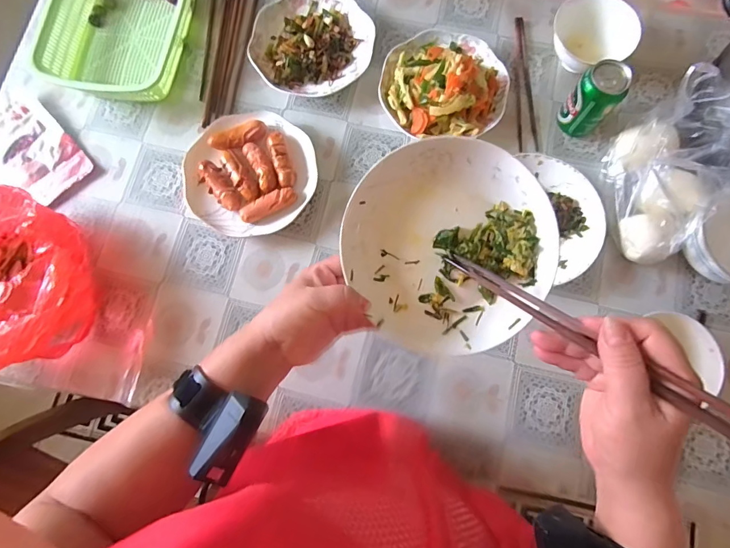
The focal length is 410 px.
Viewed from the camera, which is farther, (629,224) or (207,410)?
(629,224)

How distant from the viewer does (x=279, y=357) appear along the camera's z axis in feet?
1.219

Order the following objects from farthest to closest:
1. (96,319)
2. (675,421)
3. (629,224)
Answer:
(96,319) > (629,224) > (675,421)

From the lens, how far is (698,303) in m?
0.597

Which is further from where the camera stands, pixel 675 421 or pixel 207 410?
pixel 207 410

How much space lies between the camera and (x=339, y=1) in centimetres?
69.6

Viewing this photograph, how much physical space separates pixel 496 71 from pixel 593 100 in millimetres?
163

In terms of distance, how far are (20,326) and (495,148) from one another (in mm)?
606

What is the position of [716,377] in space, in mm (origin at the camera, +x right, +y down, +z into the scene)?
(444, 129, 515)

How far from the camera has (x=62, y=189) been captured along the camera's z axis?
0.678 meters

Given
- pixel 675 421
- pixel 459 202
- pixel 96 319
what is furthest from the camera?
pixel 96 319

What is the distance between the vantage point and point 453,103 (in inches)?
23.94

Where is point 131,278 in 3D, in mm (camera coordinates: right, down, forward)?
(-356, 5, 643)

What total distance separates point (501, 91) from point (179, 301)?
598 mm

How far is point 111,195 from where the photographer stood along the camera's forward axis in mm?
667

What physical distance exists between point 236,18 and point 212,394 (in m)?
0.672

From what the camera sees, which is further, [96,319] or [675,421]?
[96,319]

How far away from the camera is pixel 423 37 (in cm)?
66.8

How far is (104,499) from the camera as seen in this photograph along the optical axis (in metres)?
0.325

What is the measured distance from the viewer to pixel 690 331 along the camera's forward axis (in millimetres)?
544

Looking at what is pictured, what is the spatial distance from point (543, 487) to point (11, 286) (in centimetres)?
74.0

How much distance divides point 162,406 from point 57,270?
1.045 feet

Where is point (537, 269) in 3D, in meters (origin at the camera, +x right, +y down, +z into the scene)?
(0.166, -0.005, 0.391)
